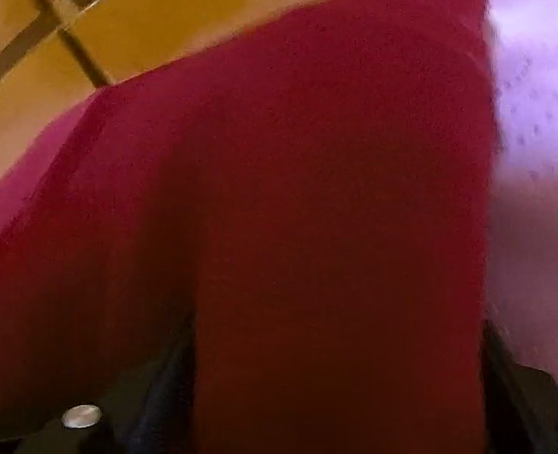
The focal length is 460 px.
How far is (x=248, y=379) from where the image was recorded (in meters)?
0.100

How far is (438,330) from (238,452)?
52 millimetres

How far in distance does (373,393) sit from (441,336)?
0.019m

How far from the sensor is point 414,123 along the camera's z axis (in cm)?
12.2

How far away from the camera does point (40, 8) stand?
32.8 cm

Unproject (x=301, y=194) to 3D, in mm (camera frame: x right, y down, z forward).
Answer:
(6, -8, 116)

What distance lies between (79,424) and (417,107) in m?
0.116

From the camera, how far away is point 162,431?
8.9 cm

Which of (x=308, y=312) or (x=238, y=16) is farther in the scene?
(x=238, y=16)

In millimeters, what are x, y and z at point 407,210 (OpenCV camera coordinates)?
(31, -4, 109)

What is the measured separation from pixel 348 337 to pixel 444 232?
0.034 metres

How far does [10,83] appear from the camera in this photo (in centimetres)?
36.3

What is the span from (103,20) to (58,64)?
58 millimetres

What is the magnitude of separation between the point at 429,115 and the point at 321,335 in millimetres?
68

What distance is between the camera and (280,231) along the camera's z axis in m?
0.114

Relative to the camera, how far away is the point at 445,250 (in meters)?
0.103

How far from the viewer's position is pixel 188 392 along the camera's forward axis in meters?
0.104

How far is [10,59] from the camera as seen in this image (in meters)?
0.350

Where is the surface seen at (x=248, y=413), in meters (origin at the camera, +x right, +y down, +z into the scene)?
(-0.008, 0.041, 0.097)

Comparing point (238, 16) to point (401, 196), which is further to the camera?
point (238, 16)
